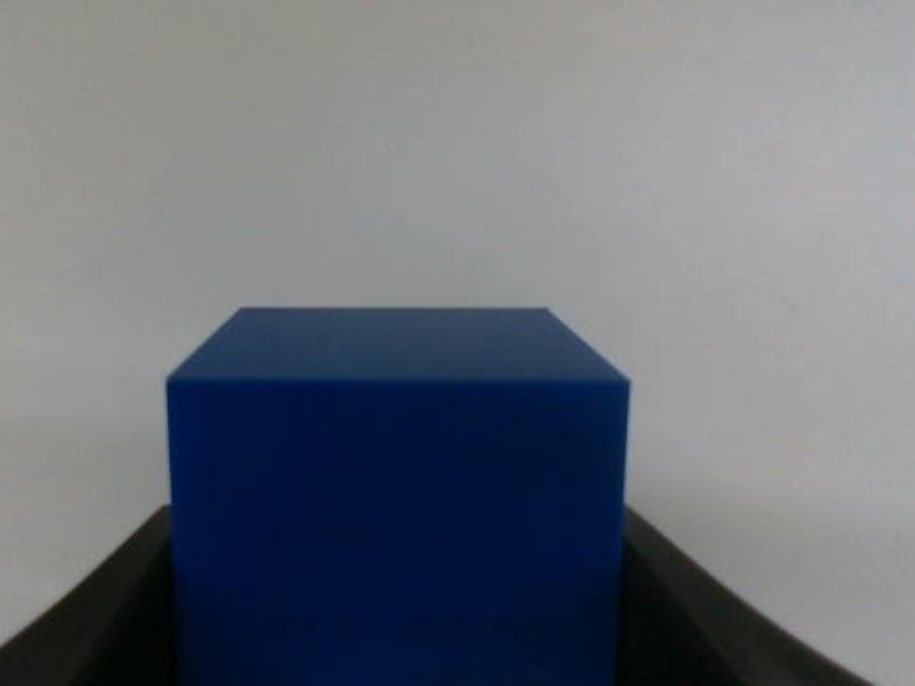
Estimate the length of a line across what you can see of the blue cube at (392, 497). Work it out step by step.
Real span ≈ 5.4 cm
Opposite edges: (172, 497), (622, 497)
Span in pixels = 622 - 172 = 450 px
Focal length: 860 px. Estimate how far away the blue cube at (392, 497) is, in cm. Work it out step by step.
Depth = focal length * real span / span in pixels = 860 * 5.4 / 450 = 10.3 cm
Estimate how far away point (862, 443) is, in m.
0.28
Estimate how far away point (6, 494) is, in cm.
31.5
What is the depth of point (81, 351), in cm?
30.9
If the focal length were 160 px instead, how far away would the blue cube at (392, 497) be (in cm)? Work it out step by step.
Depth = focal length * real span / span in pixels = 160 * 5.4 / 450 = 1.9 cm
